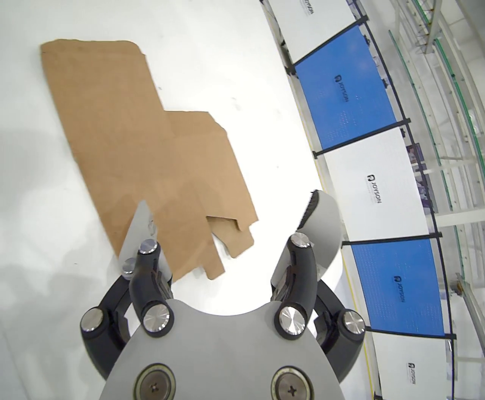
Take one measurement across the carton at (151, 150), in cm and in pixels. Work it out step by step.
True size ≈ 23.8 cm
Edges: (109, 41), (197, 267)
Apparent size = √((197 − 109)² + (267 − 41)²) = 243 px
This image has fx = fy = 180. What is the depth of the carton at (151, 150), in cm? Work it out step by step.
Distance from the camera = focal length × true size ÷ apparent size = 180 × 23.8 ÷ 243 = 17.6 cm
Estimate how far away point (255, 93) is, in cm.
35.6
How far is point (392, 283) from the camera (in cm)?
237.4
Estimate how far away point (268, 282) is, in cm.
24.4
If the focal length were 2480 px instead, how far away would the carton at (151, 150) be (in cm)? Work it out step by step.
Distance from the camera = focal length × true size ÷ apparent size = 2480 × 23.8 ÷ 243 = 242.9 cm
